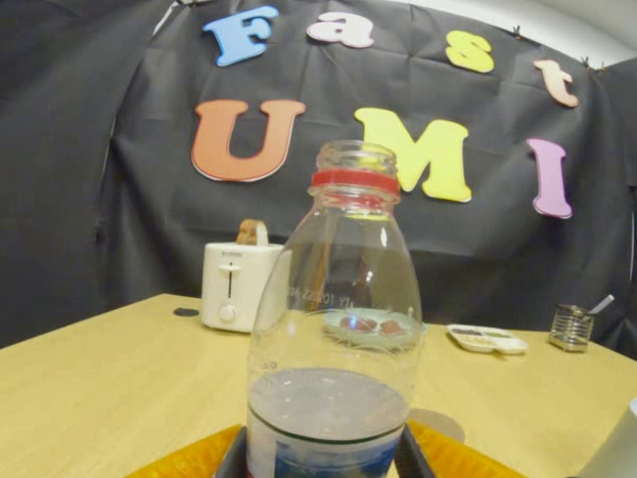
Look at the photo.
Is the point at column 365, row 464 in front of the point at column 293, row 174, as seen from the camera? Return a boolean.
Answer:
true
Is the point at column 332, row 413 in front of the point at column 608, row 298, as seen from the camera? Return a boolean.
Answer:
true
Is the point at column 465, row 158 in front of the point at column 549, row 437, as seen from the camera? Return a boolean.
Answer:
false
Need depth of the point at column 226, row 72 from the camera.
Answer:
~95 cm
